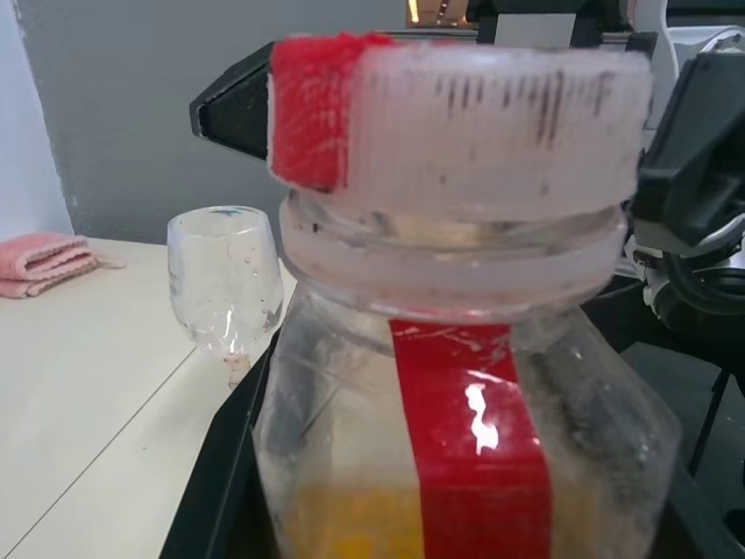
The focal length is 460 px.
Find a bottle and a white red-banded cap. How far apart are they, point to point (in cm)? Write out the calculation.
Bottle: at (492, 212), depth ≈ 6.2 cm
White red-banded cap: at (425, 128), depth ≈ 5.7 cm
Offset in the image plane ≈ 1.4 cm
Depth offset = 6.2 - 5.7 = 0.5 cm
Distance = sqrt(offset in the image plane^2 + depth offset^2) = sqrt(1.4^2 + 0.5^2) = 1.5 cm
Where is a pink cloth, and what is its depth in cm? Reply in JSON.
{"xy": [37, 261], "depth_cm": 56.2}
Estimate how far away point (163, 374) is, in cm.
41.5
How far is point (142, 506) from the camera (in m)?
0.289
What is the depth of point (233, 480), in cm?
6.1
